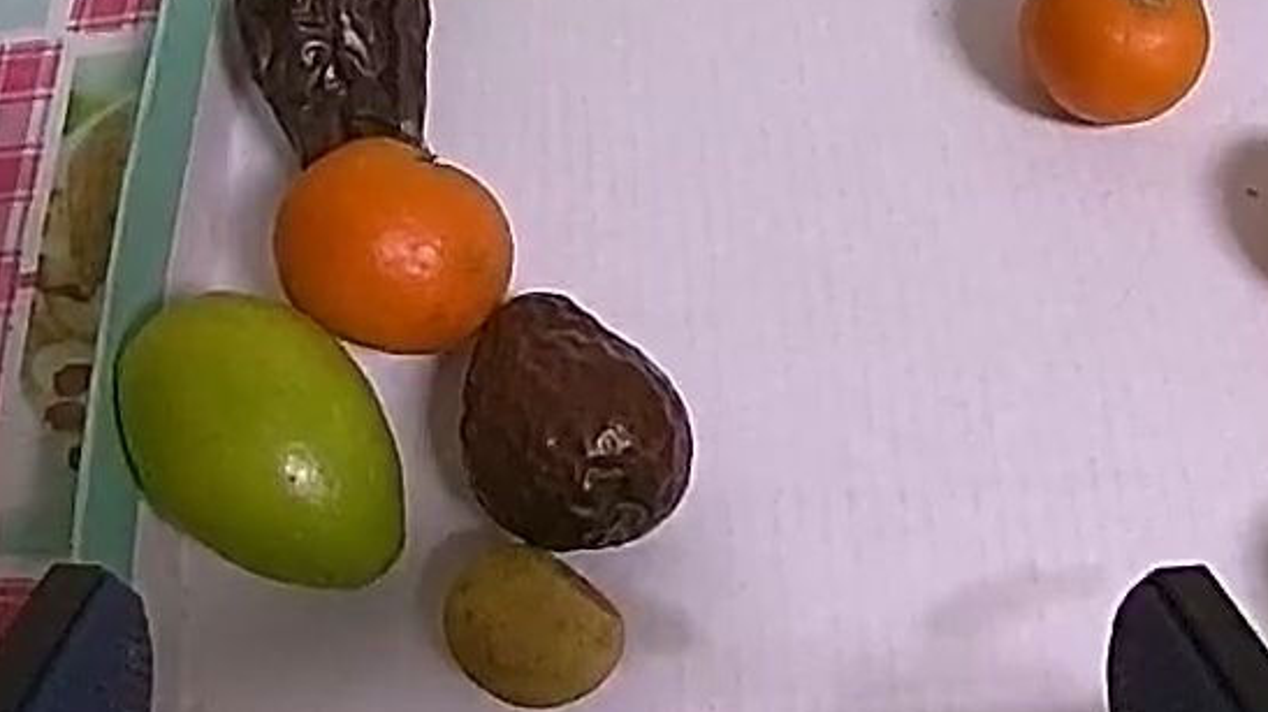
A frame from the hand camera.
Is the orange at 388,237 too wide for gripper fingers that max out at 0.02 m?
A. No
B. Yes
B
How must the orange at 388,237 translate in the camera frame (left/right, up/down, forward/back) to arrive where the tray at 993,365 is?
A. right: 0.10 m / up: 0.02 m / forward: 0.01 m
B. left: 0.10 m / up: 0.02 m / forward: 0.01 m
C. right: 0.10 m / down: 0.02 m / forward: 0.01 m
D. left: 0.10 m / down: 0.02 m / forward: 0.01 m
C
